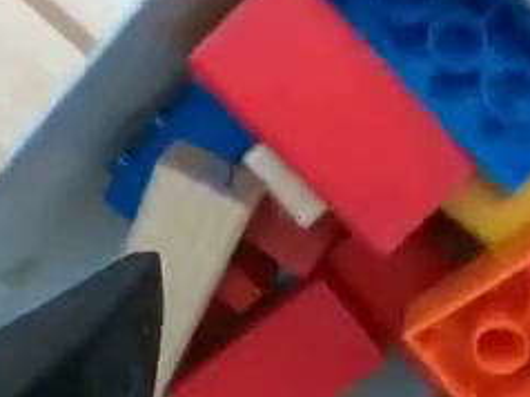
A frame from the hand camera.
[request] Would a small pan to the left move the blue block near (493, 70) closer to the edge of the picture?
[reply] yes
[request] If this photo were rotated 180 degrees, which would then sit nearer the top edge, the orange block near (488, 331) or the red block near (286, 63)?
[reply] the orange block
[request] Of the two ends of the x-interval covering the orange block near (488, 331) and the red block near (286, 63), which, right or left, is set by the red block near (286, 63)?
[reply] left
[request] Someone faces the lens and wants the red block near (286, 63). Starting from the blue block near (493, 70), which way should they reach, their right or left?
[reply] right
